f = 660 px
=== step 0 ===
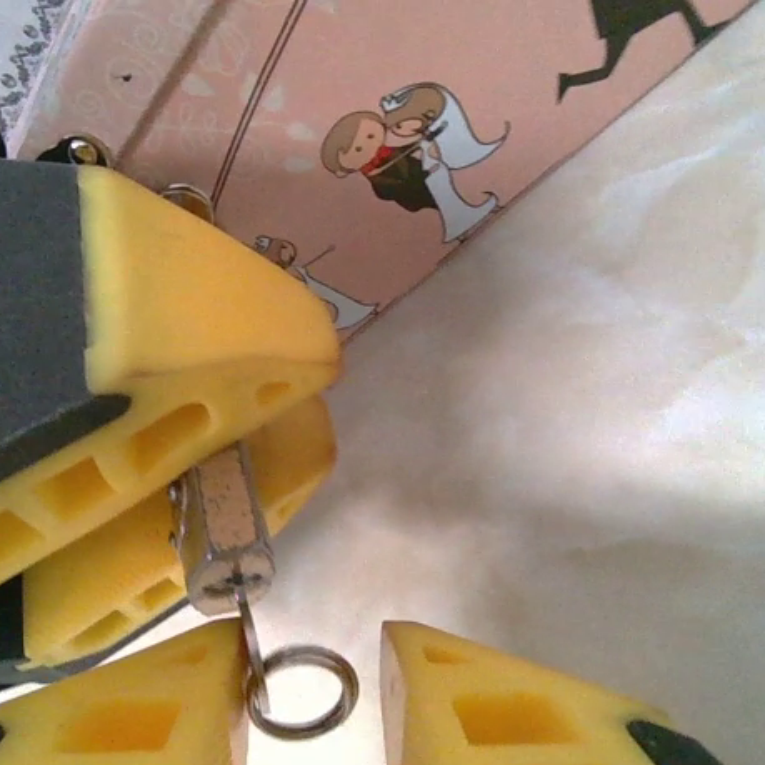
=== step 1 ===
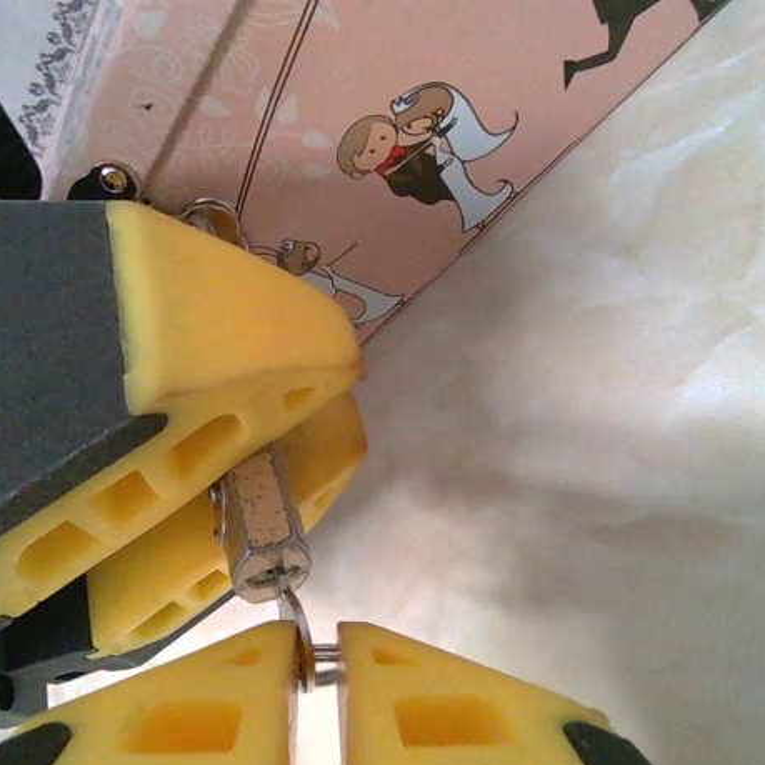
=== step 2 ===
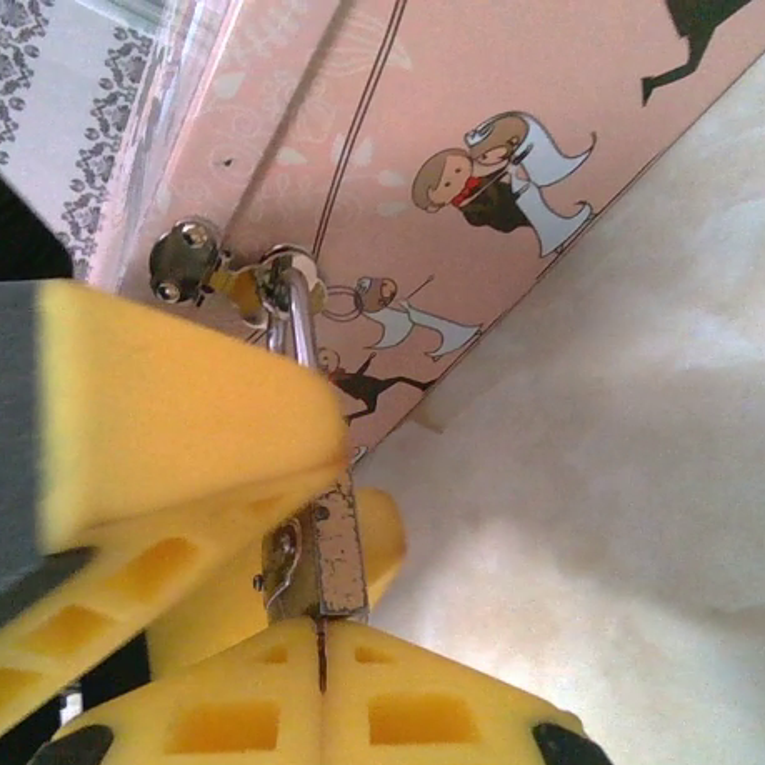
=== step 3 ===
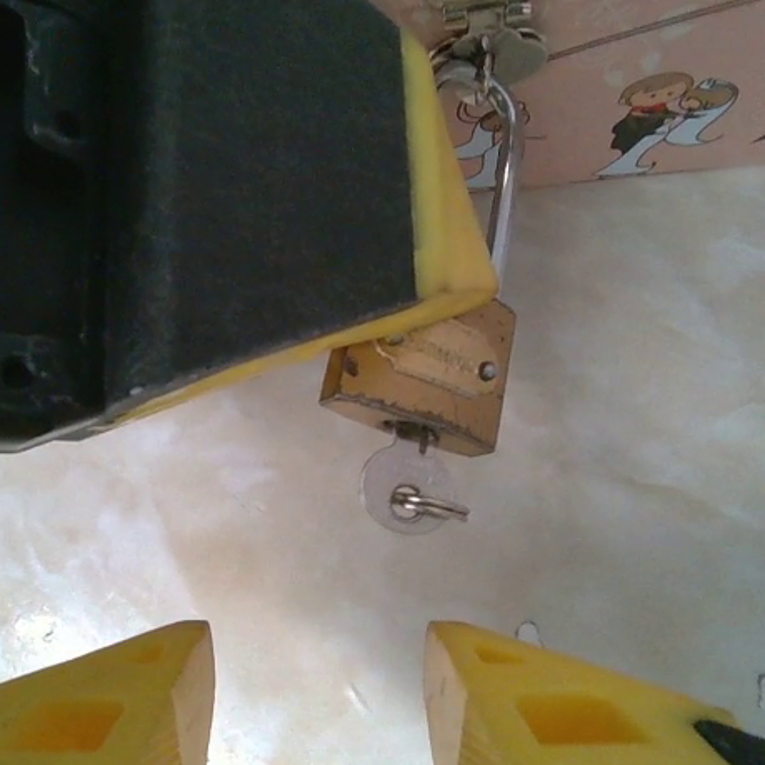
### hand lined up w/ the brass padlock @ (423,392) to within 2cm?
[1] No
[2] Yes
[1]

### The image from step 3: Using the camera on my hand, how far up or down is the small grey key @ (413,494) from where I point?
Up: 1.3cm

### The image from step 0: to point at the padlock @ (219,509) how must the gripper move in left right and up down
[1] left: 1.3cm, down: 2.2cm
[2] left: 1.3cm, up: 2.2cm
[2]

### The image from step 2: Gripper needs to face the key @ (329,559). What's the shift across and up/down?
Right: 0.1cm, up: 1.1cm

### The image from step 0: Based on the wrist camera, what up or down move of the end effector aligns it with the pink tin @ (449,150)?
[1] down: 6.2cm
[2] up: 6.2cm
[2]

